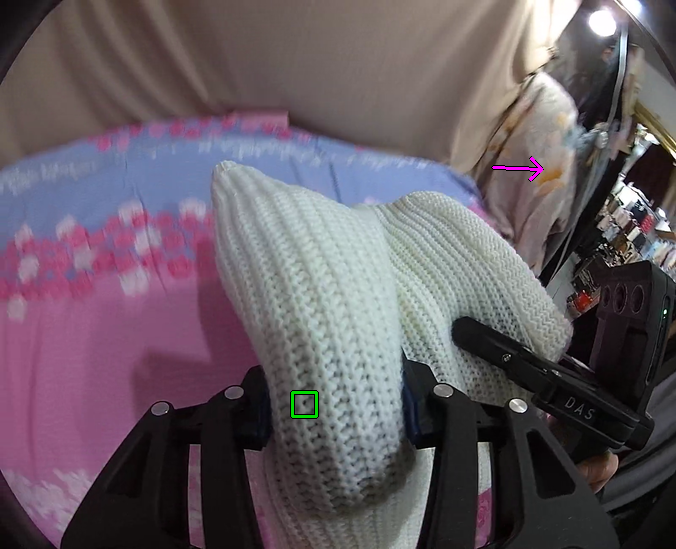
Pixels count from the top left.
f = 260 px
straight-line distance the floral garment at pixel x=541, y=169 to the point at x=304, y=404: 815 millimeters
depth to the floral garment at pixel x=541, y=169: 520 millimeters
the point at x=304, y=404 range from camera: 76 millimeters
